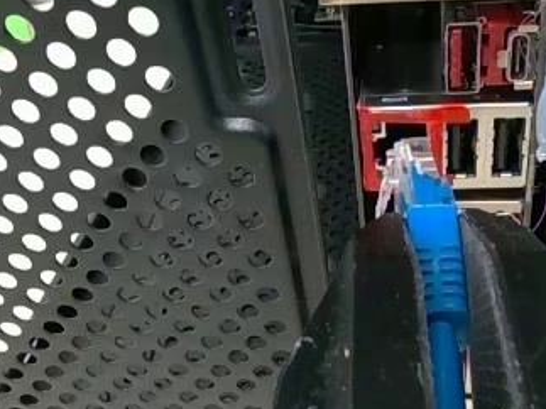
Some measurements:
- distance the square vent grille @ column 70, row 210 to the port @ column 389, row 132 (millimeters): 69
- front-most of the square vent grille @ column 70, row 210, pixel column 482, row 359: pixel column 482, row 359
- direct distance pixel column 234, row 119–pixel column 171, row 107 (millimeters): 12
